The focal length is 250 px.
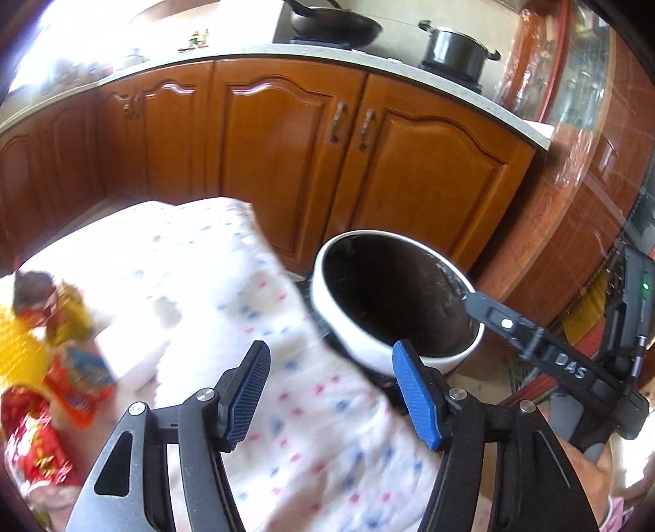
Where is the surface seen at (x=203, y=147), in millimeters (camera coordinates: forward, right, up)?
(674, -420, 436)

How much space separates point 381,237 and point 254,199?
0.555 metres

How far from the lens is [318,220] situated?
0.741 m

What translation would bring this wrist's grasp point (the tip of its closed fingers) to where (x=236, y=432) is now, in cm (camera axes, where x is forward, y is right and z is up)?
(-6.5, -3.0, -1.3)

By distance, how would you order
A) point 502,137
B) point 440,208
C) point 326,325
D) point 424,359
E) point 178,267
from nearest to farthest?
point 424,359
point 326,325
point 178,267
point 502,137
point 440,208

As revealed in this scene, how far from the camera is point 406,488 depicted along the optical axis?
0.451 ft

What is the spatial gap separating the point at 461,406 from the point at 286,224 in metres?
0.770

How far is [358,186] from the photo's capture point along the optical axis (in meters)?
0.640

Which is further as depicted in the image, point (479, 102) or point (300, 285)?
point (479, 102)

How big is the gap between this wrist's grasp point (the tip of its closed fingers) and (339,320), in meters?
0.081

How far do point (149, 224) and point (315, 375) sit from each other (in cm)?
29.8

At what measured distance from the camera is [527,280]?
0.515 meters

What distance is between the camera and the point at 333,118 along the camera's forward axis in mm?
534

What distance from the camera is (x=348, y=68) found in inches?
17.34

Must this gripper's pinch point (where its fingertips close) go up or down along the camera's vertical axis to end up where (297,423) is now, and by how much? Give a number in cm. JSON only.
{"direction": "down", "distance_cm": 7.0}

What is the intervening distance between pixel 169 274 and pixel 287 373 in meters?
0.165

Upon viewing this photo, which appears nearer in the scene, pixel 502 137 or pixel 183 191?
pixel 502 137

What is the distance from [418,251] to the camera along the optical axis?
1.119 feet

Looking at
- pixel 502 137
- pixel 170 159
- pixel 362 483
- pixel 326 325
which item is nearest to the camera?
pixel 362 483

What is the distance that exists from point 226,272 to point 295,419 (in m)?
0.165

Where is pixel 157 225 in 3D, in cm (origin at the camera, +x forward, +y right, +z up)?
(28.4, -23.8, 7.6)

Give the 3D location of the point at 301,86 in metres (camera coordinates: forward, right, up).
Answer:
(0.496, -0.074, 0.486)

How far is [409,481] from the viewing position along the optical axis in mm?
142

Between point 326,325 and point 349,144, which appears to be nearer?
point 326,325

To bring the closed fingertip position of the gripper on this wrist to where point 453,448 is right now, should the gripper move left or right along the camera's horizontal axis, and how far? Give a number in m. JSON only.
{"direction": "right", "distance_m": 0.032}

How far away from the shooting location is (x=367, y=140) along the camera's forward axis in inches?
21.72

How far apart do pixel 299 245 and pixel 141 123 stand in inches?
33.25
